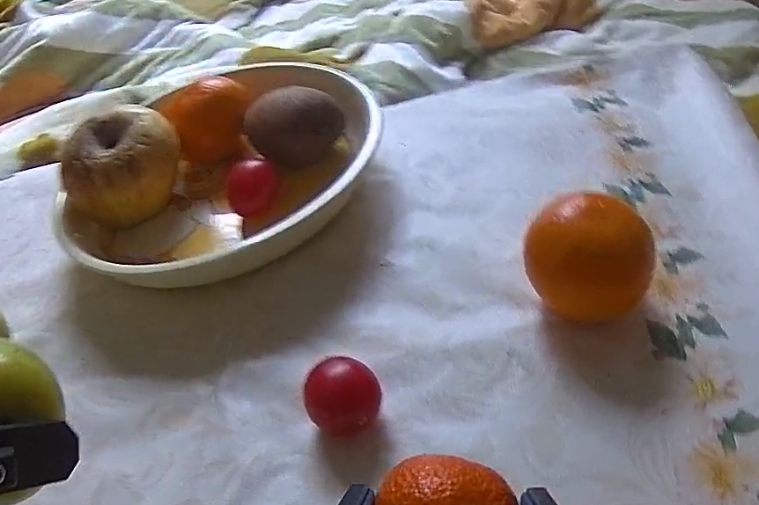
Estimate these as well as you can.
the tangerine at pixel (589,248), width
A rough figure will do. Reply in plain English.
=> Side to side, the width of the tangerine at pixel (589,248) is about 2 inches.
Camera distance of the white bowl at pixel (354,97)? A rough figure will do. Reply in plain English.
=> The estimated depth of the white bowl at pixel (354,97) from the camera is 14 inches.
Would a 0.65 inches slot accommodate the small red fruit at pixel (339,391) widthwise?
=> No
